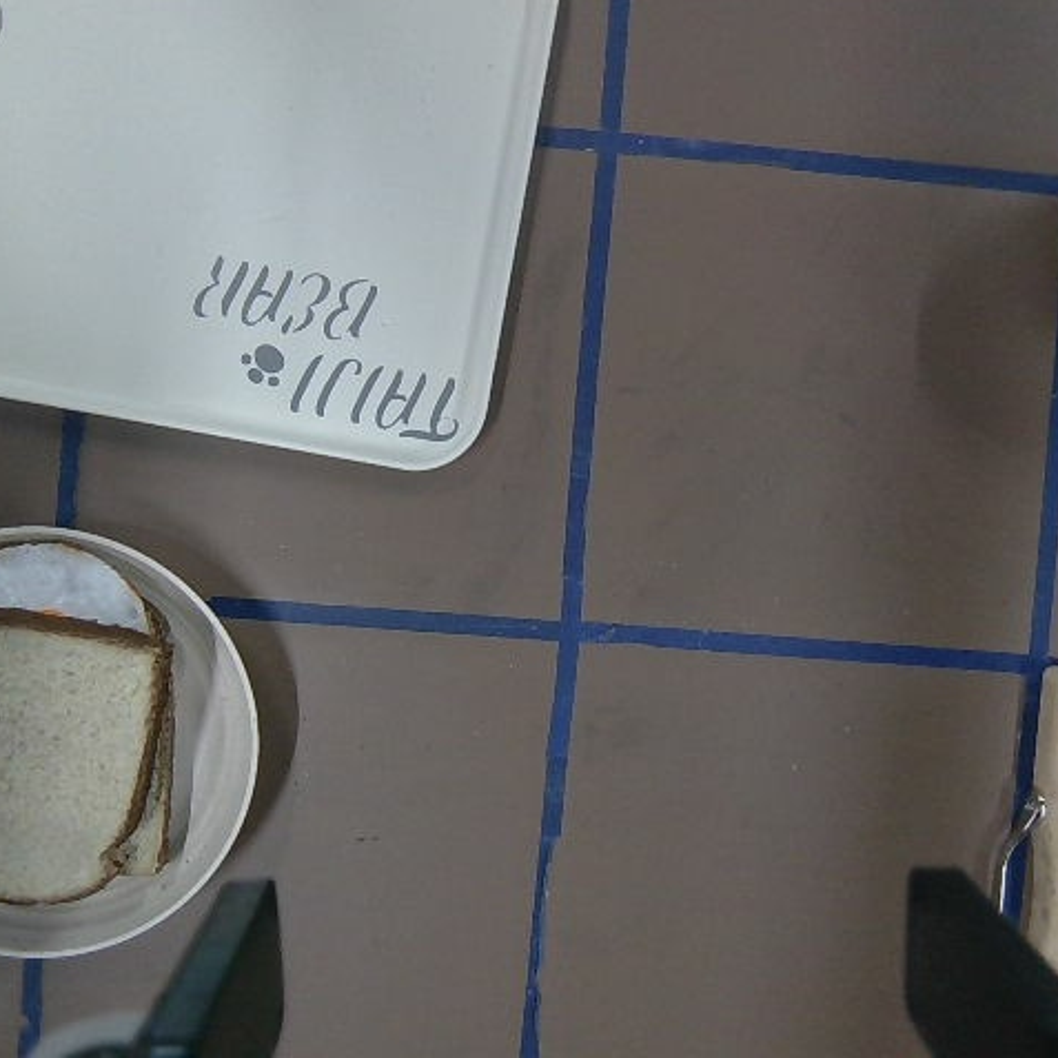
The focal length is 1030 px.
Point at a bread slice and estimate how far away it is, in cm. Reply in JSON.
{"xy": [41, 708], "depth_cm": 45.4}
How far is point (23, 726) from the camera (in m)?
0.456
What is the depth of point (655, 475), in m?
0.502
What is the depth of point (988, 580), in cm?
51.2
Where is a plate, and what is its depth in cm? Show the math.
Pixel: (218, 726)
Edge pixels: (11, 954), (71, 530)
Span in the image = sqrt((71 - 11)^2 + (954 - 530)^2) = 428 px
Actual span ≈ 20.1 cm
Depth = focal length * actual span / span in the image = 1030 * 20.1 / 428 = 48.4 cm
